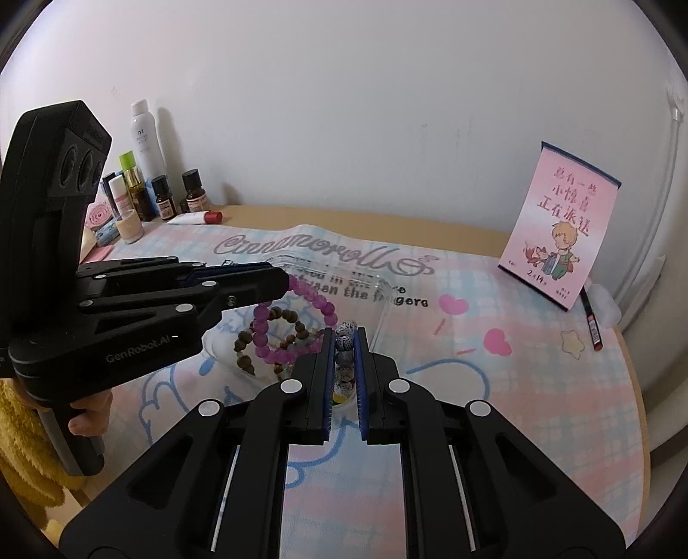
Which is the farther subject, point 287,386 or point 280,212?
point 280,212

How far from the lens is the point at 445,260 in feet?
0.960

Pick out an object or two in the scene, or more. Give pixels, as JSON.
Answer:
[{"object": "fuzzy yellow sleeve", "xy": [26, 439]}, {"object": "brown wooden bead bracelet", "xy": [269, 333]}, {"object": "speckled white bead bracelet", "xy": [345, 342]}]

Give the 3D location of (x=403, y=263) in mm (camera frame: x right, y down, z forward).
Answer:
(68, -10, 290)

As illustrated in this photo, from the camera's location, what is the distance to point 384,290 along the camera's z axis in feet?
0.860

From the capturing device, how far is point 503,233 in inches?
13.93

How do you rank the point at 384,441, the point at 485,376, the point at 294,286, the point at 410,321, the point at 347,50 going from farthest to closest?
the point at 347,50 > the point at 410,321 > the point at 485,376 > the point at 294,286 > the point at 384,441

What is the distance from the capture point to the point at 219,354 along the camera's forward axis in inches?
7.98

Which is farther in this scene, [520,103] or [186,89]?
[186,89]

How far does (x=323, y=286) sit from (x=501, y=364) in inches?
7.29

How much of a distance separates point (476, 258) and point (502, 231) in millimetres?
118

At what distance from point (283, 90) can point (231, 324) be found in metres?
0.322

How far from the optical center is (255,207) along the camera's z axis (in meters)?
0.422

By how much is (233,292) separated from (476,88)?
0.360m

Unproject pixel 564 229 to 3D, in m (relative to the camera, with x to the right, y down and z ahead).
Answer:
(0.227, -0.043, 0.198)

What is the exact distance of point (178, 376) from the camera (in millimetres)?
185

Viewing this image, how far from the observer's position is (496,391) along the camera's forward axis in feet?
0.542

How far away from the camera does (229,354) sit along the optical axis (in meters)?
0.201
